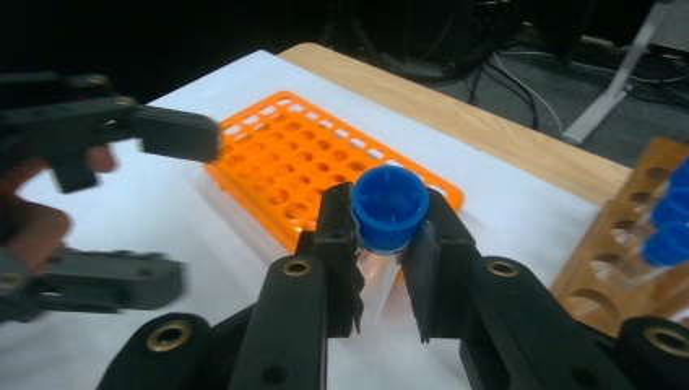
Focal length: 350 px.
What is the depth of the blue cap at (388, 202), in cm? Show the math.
Real span ~ 2.2 cm
Endpoints: (365, 248), (405, 169)
Apparent span = sqrt((405 - 365)**2 + (248 - 169)**2) = 89 px
Depth = focal length * real span / apparent span = 350 * 2.2 / 89 = 8.7 cm
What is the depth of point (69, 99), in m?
0.170
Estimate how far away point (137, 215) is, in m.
0.354
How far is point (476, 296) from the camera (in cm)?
6.6
